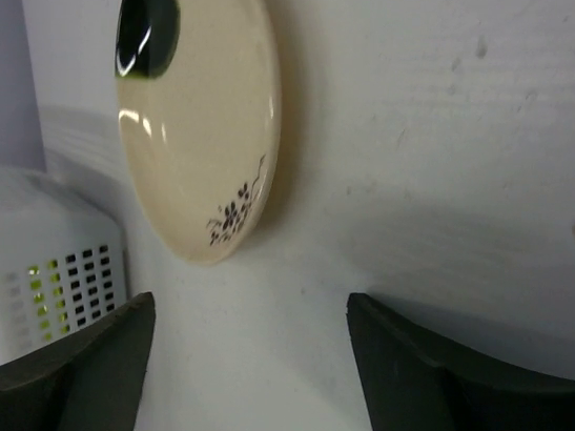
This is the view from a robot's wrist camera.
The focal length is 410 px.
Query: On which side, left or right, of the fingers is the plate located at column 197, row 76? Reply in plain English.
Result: In the photo, the plate is found to the left of the gripper.
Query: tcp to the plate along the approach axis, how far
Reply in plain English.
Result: In the pointing direction, the distance still to close between the jaws and the plate is 0.114 metres.
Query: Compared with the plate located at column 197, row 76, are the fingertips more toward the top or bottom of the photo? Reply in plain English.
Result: The fingertips are nearer the bottom of the photo than the plate located at column 197, row 76.
